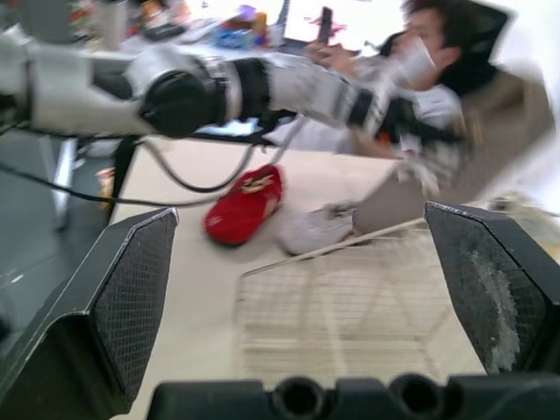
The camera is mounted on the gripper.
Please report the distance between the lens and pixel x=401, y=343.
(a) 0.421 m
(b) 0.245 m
a

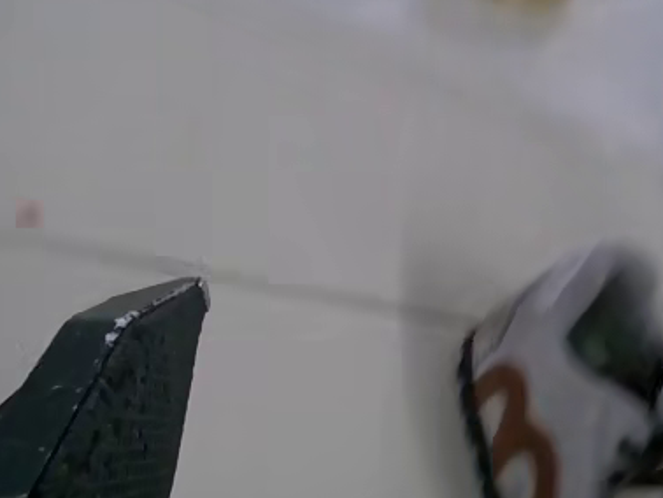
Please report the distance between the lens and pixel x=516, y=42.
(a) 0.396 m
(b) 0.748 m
a

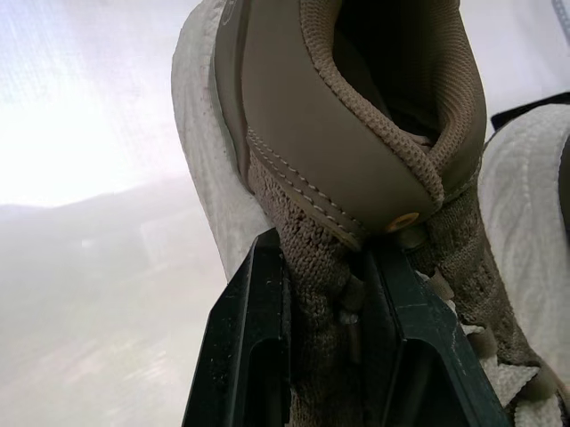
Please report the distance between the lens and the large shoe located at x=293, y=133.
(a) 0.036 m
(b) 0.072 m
b

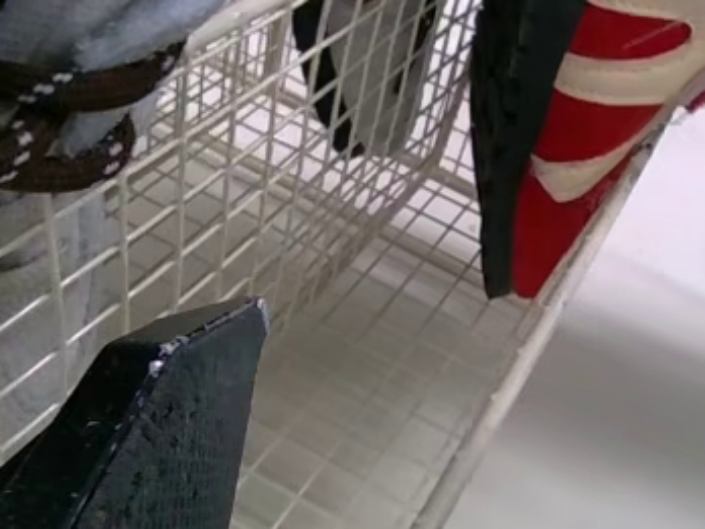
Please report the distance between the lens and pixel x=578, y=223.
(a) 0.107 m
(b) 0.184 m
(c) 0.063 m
b

